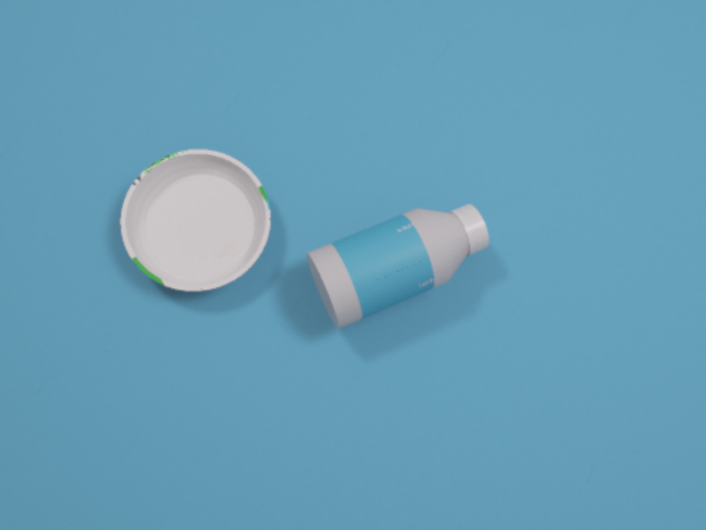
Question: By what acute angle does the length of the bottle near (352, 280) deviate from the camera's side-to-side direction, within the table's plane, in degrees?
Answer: Approximately 24 degrees

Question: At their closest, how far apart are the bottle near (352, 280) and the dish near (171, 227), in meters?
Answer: Approximately 0.027 m

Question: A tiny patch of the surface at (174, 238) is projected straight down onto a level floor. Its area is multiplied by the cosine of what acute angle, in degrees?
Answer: Approximately 0 degrees

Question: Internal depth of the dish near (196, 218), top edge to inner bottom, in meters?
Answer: Approximately 0.015 m

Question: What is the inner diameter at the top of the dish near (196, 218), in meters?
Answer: Approximately 0.086 m

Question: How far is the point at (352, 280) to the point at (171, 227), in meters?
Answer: Approximately 0.128 m

